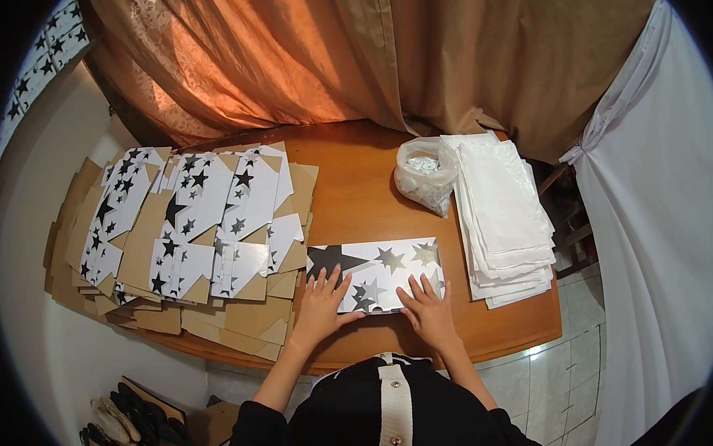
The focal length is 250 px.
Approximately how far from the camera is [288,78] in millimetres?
573

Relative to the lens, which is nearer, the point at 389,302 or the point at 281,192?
the point at 389,302

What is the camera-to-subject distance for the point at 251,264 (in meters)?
0.554

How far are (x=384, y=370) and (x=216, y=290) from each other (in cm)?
42.8

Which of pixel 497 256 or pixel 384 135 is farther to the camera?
pixel 384 135

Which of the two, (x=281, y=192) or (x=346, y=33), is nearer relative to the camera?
(x=346, y=33)

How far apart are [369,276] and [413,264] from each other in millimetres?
92

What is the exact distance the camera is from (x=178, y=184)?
0.552 metres

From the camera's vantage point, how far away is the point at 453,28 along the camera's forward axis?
388mm

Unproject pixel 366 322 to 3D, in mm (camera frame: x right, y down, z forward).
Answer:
(23, 230, 535)

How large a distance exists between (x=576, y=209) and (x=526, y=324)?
1.091 m

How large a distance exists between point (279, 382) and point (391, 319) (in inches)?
11.60

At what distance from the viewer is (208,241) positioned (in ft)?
1.719

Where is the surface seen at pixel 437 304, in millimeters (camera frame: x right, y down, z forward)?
(147, 149, 412)

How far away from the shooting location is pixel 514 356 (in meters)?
1.018

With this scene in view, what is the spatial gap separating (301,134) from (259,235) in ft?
1.302

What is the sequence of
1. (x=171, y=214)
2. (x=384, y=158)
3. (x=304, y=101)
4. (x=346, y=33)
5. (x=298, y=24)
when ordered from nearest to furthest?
(x=298, y=24)
(x=346, y=33)
(x=171, y=214)
(x=304, y=101)
(x=384, y=158)

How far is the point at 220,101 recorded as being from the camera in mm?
604

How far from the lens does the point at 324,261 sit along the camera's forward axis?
49.5cm

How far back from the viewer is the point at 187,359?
122.5cm

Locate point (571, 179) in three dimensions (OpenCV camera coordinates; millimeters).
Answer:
(1379, -284, 1100)

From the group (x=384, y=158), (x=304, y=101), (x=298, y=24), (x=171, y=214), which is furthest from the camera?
(x=384, y=158)

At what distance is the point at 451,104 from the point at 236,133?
794mm
